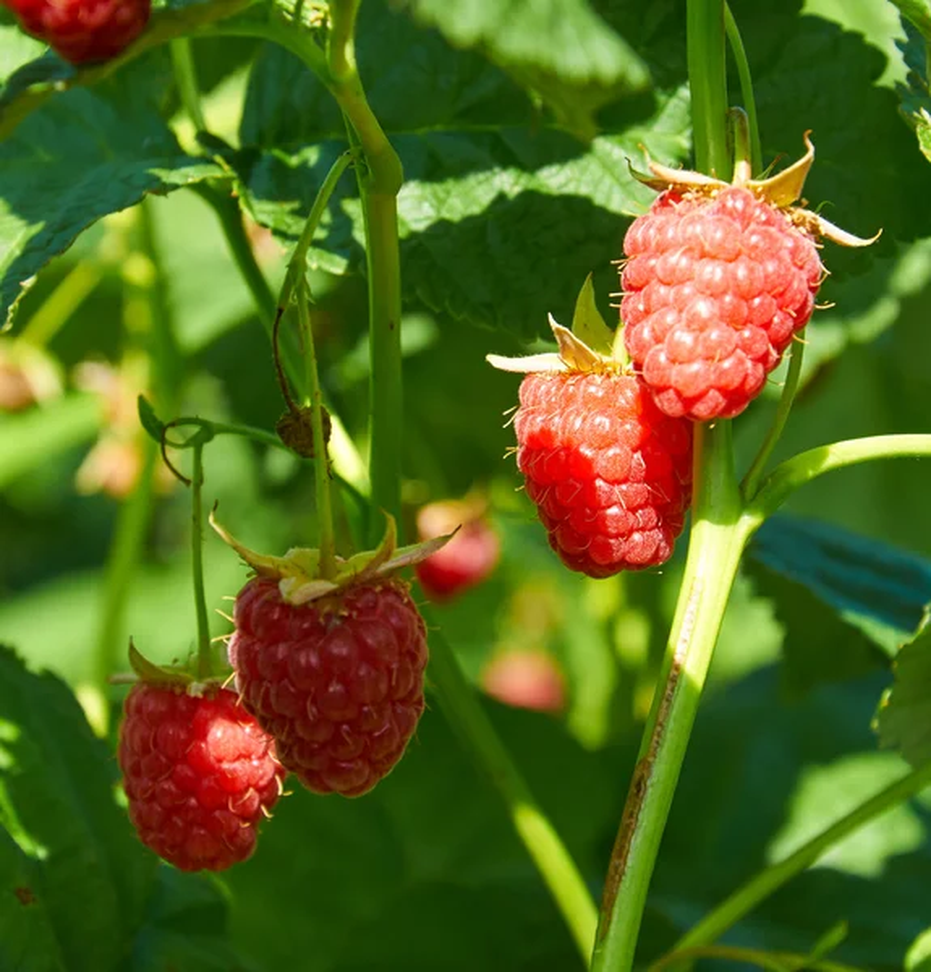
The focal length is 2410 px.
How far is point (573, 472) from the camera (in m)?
0.244
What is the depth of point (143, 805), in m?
0.253
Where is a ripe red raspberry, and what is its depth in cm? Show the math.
Location: (714, 297)
Edges: (685, 415), (742, 188)
Apparent size = √((742 − 685)² + (415 − 188)²) = 234 px
Physical size ≈ 2.2 cm
Depth = focal length × physical size ÷ apparent size = 2410 × 2.2 ÷ 234 = 22.7 cm
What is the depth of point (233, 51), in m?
0.333
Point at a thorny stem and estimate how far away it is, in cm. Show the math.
Location: (318, 444)
Edges: (301, 282), (331, 577)
Apparent size = √((331 − 301)² + (577 − 282)²) = 297 px
Physical size ≈ 2.9 cm
Depth = focal length × physical size ÷ apparent size = 2410 × 2.9 ÷ 297 = 23.5 cm
